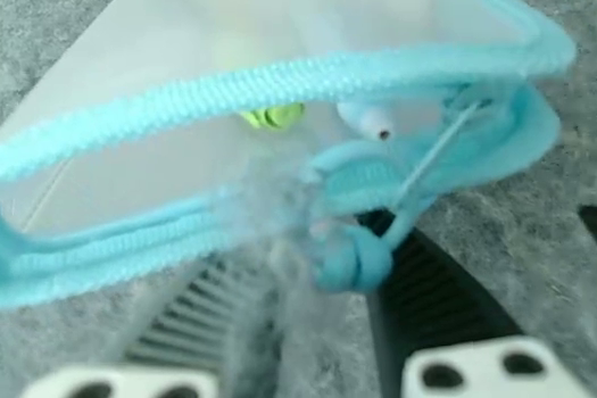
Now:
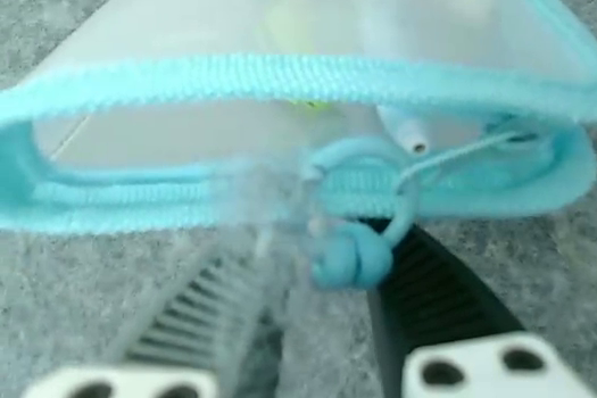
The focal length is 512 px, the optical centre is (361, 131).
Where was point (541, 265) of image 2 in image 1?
[495, 270]
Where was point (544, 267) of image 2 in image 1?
[497, 272]
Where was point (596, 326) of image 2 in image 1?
[555, 324]
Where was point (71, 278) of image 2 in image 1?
[34, 341]
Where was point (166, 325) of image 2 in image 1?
on the gripper
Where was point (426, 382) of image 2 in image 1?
on the gripper
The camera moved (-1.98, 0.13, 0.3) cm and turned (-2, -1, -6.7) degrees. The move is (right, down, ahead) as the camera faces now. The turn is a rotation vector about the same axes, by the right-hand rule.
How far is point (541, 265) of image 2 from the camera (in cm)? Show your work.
In image 1: (495, 270)
Lens distortion: small
Corrected for the turn = (495, 270) rotated by (2, 1, 6.7) degrees = (487, 267)
Parallax in x = 487 - 541 = -54 px
Pixels from centre = 487 - 361 = 126 px
Depth = (focal length * move right - pixels from centre * move ahead) / parallax = (512 * (-1.98) - 126 * 0.3) / (-54) = (-1013.76 - 37.8) / (-54) = -1051.56 / (-54) = 19.5 cm
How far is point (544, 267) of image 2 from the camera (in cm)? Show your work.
In image 1: (497, 272)
Lens distortion: small
Corrected for the turn = (497, 272) rotated by (2, 1, 6.7) degrees = (489, 269)
Parallax in x = 489 - 544 = -55 px
Pixels from centre = 489 - 361 = 128 px
Depth = (focal length * move right - pixels from centre * move ahead) / parallax = (512 * (-1.98) - 128 * 0.3) / (-55) = (-1013.76 - 38.4) / (-55) = -1052.16 / (-55) = 19.1 cm
